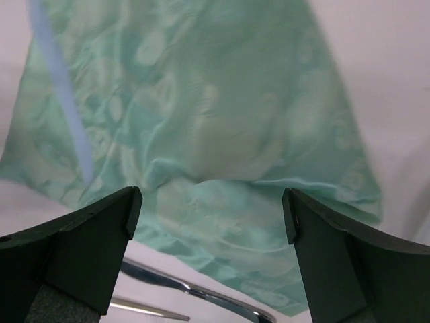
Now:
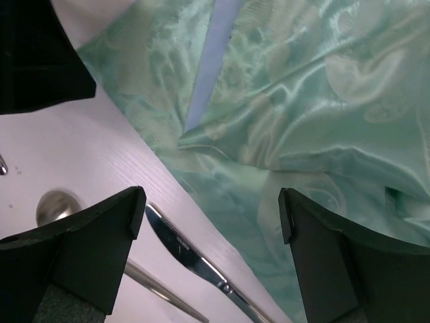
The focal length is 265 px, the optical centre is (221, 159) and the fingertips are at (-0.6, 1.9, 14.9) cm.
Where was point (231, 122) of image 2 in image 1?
[101, 172]
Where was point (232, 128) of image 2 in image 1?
[106, 175]
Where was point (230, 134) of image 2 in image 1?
[107, 180]
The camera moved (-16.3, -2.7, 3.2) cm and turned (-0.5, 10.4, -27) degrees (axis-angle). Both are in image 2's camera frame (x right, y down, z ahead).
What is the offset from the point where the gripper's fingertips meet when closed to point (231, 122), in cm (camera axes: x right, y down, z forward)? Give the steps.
Same point in image 1: (101, 172)
Lens distortion: small
Corrected for the turn = (101, 172) rotated by (0.5, -10.4, 27) degrees = (48, 97)
Disparity in x = 48 - 231 = -183 px
Pixels from centre = 48 - 221 = -173 px
Depth = (focal length × move right - pixels from centre × move ahead) / disparity = (265 × (-16.3) - (-173) × 3.2) / (-183) = (-4319.5 - (-553.6)) / (-183) = -3765.9 / (-183) = 20.6 cm
Right of the camera = (x - centre x) × depth / focal length = (231 - 221) × 20.6 / 265 = 0.8 cm
Down from the camera = (y - centre y) × depth / focal length = (122 - 159) × 20.6 / 265 = -2.9 cm
Offset = (right, down, depth) - fingertips = (0.8, -2.9, 20.6) - (-0.6, 1.9, 14.9) = (1.4, -4.8, 5.7) cm
Between the fingers? no
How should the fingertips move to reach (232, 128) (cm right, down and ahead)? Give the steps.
Same point in image 1: (106, 175)
Lens distortion: small
Corrected for the turn = (106, 175) rotated by (0.5, -10.4, 27) degrees = (52, 103)
Disparity in x = 52 - 232 = -180 px
Pixels from centre = 52 - 221 = -169 px
Depth = (focal length × move right - pixels from centre × move ahead) / disparity = (265 × (-16.3) - (-169) × 3.2) / (-180) = (-4319.5 - (-540.8)) / (-180) = -3778.7 / (-180) = 21.0 cm
Right of the camera = (x - centre x) × depth / focal length = (232 - 221) × 21.0 / 265 = 0.9 cm
Down from the camera = (y - centre y) × depth / focal length = (128 - 159) × 21.0 / 265 = -2.5 cm
Offset = (right, down, depth) - fingertips = (0.9, -2.5, 21.0) - (-0.6, 1.9, 14.9) = (1.5, -4.4, 6.1) cm
Between the fingers? no
